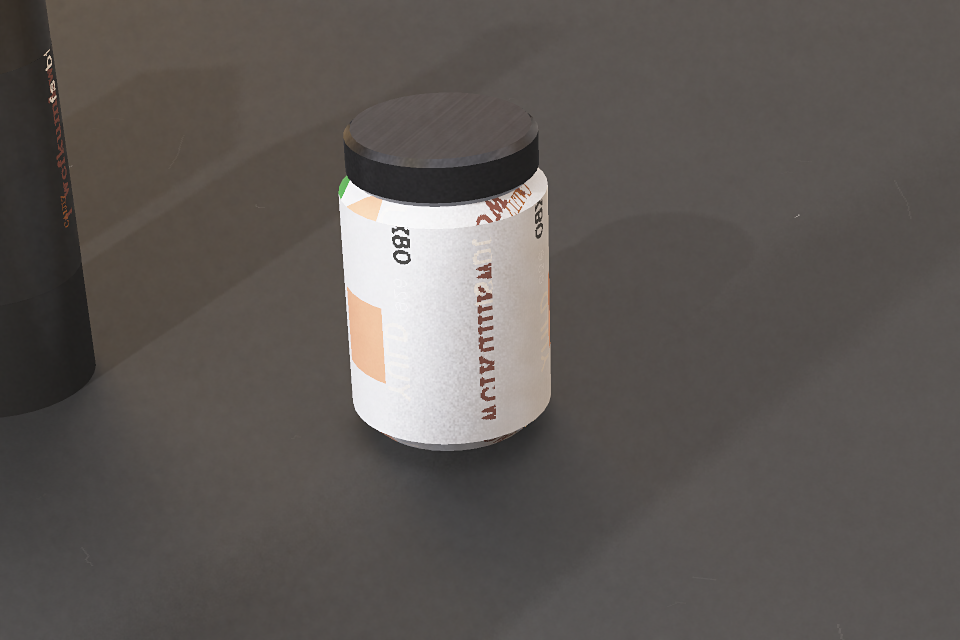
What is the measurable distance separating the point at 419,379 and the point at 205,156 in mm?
275

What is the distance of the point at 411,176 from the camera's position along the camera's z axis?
0.553 m

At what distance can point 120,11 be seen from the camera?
1007 mm

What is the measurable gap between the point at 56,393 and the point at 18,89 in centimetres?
10.5

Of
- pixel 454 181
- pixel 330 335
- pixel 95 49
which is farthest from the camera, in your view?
pixel 95 49

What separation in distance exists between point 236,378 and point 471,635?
0.167 m

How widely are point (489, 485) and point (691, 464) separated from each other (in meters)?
0.062

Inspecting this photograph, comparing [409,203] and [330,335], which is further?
[330,335]

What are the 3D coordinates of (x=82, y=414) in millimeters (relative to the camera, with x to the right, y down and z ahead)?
(-130, 31, 626)

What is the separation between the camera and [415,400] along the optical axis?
0.585 meters

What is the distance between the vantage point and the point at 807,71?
89.4 cm

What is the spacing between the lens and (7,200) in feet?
1.954

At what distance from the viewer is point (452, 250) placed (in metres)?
0.560

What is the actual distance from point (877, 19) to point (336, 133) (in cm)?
29.4

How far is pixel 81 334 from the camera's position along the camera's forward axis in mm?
637

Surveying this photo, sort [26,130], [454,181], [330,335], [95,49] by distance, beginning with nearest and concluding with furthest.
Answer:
[454,181] → [26,130] → [330,335] → [95,49]

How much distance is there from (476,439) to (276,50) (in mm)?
404

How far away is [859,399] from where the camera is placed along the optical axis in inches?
24.37

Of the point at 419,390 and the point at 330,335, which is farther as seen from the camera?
the point at 330,335

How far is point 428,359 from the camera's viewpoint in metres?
0.577

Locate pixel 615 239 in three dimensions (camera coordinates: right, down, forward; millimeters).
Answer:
(52, -31, 734)

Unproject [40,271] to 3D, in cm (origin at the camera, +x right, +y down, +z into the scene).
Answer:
(-14.0, -1.5, 61.2)
